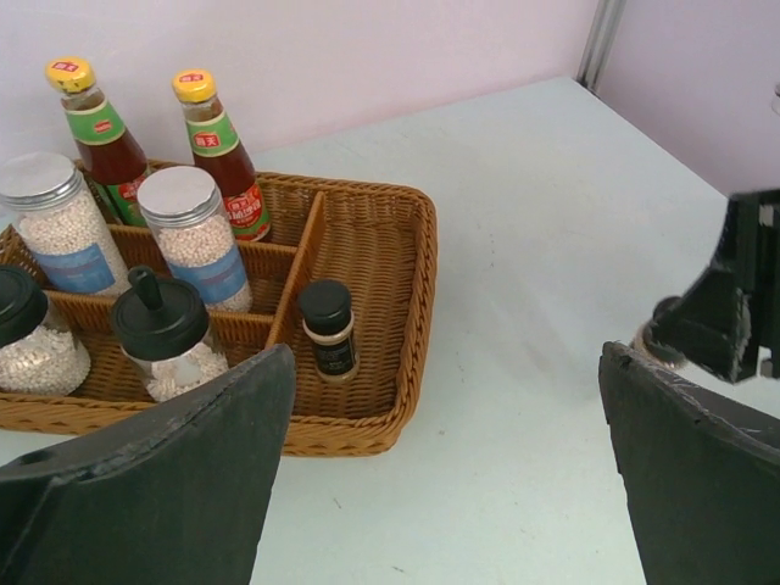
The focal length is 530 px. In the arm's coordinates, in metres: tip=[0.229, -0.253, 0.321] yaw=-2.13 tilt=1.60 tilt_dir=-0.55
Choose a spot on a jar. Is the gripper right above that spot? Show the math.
Jar: at (38, 188)
Spot straight below the gripper: below the image
Offset right in the image ≈ -0.296 m
Offset up in the image ≈ 0.232 m
Image right, in the arm's axes = (cos(yaw), sin(yaw)) = (cos(-2.13), sin(-2.13)) = (-0.531, -0.848)
Image up, in the arm's axes = (-sin(yaw), cos(yaw)) = (0.848, -0.531)
Move = offset right × image right + offset up × image up = -0.296 × (-0.531, -0.848) + 0.232 × (0.848, -0.531) = (0.354, 0.128) m
Target = tip + move = (0.229, -0.253) + (0.354, 0.128) = (0.583, -0.125) m
Length of the move = √(0.354² + 0.128²) = 0.376 m
Lined up (within 0.02 m)? 0.376 ≥ 0.02, so no
